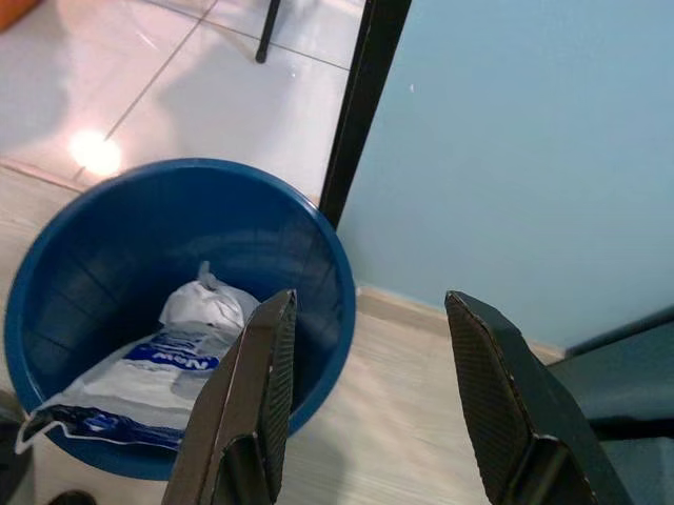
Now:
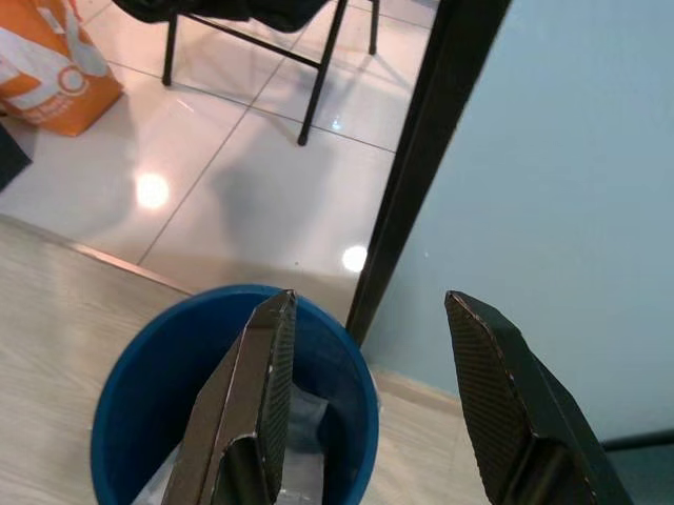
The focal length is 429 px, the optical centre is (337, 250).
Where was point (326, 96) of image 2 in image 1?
[286, 14]
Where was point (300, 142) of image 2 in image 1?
[259, 59]
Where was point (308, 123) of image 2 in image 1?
[266, 40]
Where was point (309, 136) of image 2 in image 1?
[268, 53]
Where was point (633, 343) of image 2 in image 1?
[632, 191]
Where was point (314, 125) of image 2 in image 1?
[273, 43]
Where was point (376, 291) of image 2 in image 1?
[349, 159]
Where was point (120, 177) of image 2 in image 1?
[50, 86]
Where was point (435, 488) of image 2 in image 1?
[408, 403]
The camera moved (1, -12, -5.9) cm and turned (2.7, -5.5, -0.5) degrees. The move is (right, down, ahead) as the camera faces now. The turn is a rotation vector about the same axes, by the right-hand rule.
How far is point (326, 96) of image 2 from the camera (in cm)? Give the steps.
Same point in image 1: (286, 14)
Lens distortion: small
With the camera's turn undone = (286, 14) rotated by (-2.7, 5.5, 0.5) degrees = (330, 41)
Disparity in y = 41 - 96 = -55 px
Pixels from centre = 41 - 250 = -209 px
Depth = (focal length * move down - pixels from centre * move ahead) / disparity = (429 * (-12) - (-209) * (-5.9)) / (-55) = (-5148 - 1233.1) / (-55) = -6381.1 / (-55) = 116.0 cm
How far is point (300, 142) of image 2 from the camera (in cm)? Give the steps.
Same point in image 1: (259, 59)
Lens distortion: small
With the camera's turn undone = (259, 59) rotated by (-2.7, 5.5, 0.5) degrees = (304, 84)
Disparity in y = 84 - 142 = -58 px
Pixels from centre = 84 - 250 = -166 px
Depth = (focal length * move down - pixels from centre * move ahead) / disparity = (429 * (-12) - (-166) * (-5.9)) / (-58) = (-5148 - 979.4) / (-58) = -6127.4 / (-58) = 105.6 cm
